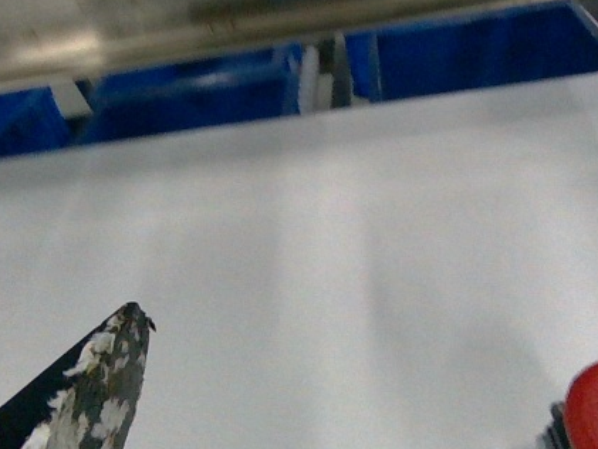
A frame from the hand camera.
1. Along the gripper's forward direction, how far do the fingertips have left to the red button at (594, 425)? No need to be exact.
2 centimeters in the pointing direction.
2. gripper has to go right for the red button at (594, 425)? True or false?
True
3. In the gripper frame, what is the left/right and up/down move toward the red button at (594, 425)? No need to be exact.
The gripper should go 6 centimeters right and 6 centimeters down.
